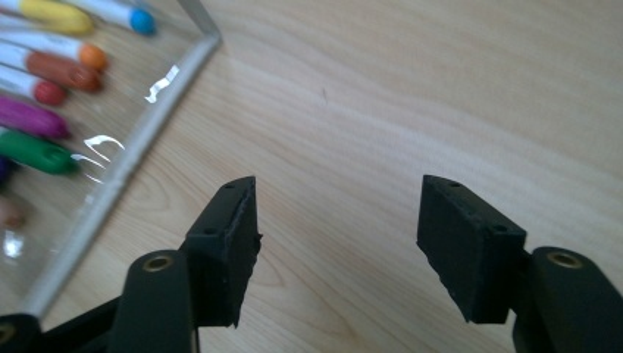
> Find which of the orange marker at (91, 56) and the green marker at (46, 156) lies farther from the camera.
orange marker
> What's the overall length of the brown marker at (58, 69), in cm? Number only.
4.5
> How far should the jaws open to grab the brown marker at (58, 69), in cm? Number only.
1.7
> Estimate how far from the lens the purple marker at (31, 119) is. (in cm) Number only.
18.0
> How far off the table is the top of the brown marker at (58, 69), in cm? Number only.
1.6
